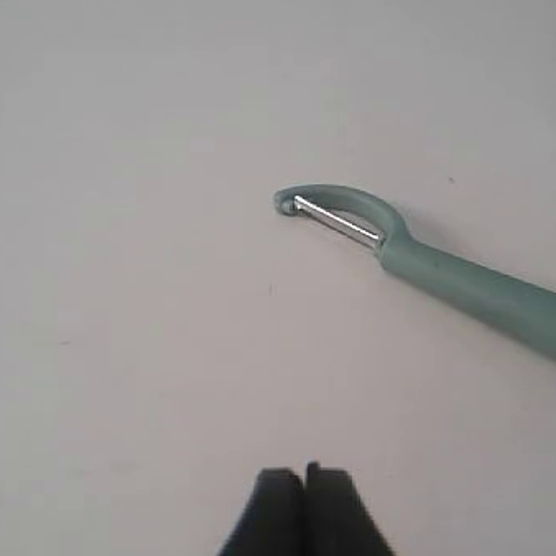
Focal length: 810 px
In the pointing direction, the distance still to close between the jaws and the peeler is 21.8 centimetres.
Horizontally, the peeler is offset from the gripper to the right.
